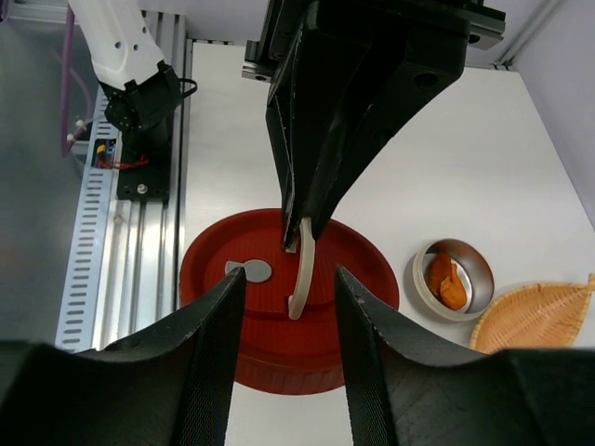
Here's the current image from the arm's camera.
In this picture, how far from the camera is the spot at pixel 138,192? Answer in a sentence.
The spot at pixel 138,192 lies at roughly 507 mm from the camera.
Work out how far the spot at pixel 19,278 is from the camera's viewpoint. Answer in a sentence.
Along the camera's viewing axis, the spot at pixel 19,278 is 436 mm out.
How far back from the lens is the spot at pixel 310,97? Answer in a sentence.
The distance from the camera to the spot at pixel 310,97 is 142 mm.
